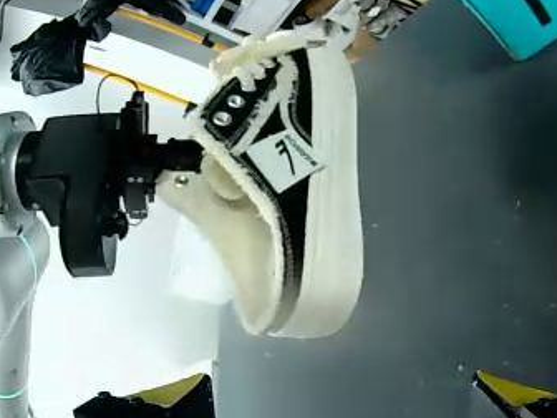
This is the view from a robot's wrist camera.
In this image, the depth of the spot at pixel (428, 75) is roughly 43.3 centimetres.
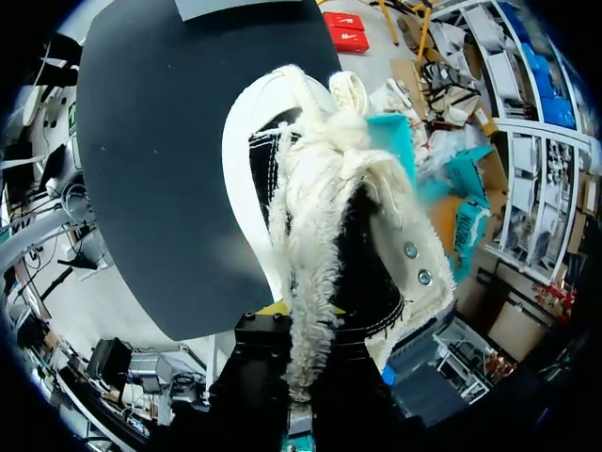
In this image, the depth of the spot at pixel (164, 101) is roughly 27.6 centimetres.
